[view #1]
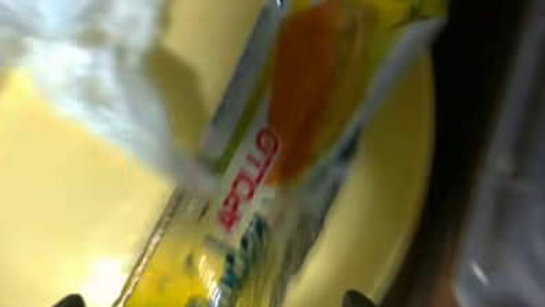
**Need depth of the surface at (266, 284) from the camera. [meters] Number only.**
0.129

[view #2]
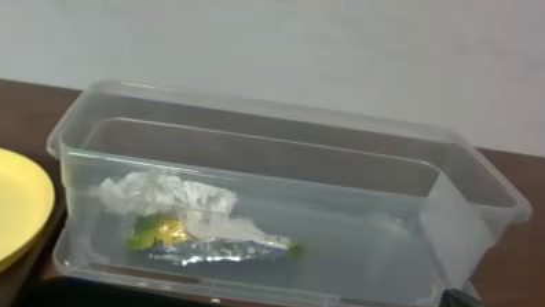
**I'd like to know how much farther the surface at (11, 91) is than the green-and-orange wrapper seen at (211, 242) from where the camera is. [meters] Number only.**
0.220

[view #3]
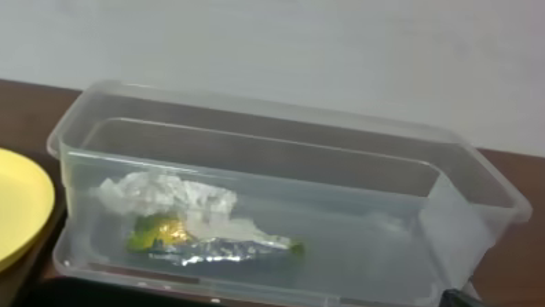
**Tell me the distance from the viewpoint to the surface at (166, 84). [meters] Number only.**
0.591

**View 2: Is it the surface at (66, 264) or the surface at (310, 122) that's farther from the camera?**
surface at (310, 122)

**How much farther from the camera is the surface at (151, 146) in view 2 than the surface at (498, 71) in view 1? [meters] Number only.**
0.249

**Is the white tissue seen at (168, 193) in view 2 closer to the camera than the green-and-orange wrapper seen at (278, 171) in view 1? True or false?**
false

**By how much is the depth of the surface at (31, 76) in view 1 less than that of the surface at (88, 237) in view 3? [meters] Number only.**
0.184

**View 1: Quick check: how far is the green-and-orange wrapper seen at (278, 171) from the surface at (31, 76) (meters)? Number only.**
0.082

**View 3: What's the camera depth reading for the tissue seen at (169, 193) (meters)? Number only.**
0.296

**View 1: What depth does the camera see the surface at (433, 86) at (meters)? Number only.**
0.130

